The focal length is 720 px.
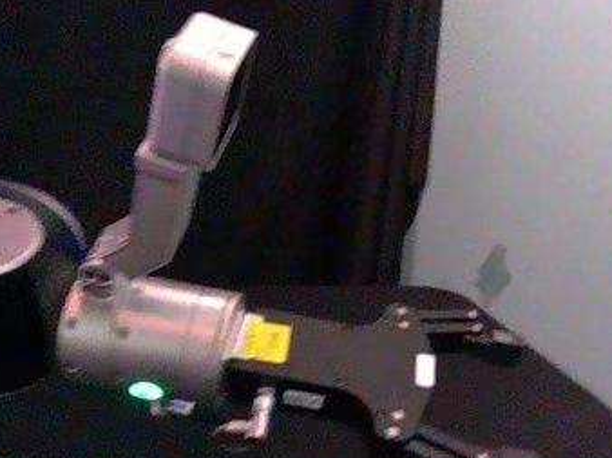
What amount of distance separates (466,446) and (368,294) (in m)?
0.533

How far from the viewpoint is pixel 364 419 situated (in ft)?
1.043

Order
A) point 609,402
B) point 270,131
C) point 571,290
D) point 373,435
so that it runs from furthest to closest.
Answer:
point 270,131
point 571,290
point 609,402
point 373,435

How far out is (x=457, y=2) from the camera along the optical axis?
0.887 m

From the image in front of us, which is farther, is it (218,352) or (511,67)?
(511,67)

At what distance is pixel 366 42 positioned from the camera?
946 millimetres

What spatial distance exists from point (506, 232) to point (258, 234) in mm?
353

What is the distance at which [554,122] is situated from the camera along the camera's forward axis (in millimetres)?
695

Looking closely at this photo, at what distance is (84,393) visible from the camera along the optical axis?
1.781 ft

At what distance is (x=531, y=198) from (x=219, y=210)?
16.36 inches

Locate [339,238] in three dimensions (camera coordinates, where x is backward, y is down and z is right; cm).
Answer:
(-100.1, 1.4, 4.8)

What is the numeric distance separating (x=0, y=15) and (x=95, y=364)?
2.093 ft

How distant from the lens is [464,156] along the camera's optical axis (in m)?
0.864

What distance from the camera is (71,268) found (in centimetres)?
34.6

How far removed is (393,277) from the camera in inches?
39.69

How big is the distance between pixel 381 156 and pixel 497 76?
0.200 meters

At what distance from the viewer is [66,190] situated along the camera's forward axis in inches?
35.63

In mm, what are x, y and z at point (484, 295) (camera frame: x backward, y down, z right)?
(-813, 78, 208)

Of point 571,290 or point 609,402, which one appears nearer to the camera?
point 609,402

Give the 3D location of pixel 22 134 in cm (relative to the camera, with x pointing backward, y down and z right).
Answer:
(-87.8, -10.7, -32.8)

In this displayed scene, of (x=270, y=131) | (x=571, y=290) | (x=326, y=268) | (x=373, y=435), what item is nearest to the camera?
(x=373, y=435)

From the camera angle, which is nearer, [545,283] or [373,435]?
[373,435]

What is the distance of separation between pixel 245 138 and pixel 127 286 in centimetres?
63.1
